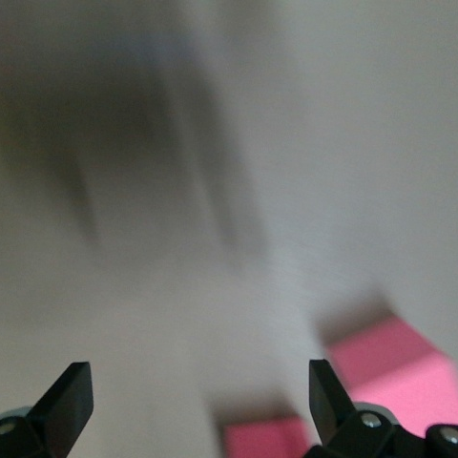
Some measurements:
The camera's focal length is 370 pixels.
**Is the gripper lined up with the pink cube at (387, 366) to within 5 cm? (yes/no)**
no

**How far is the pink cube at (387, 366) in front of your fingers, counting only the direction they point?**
The pink cube at (387, 366) is 0.061 m ahead.

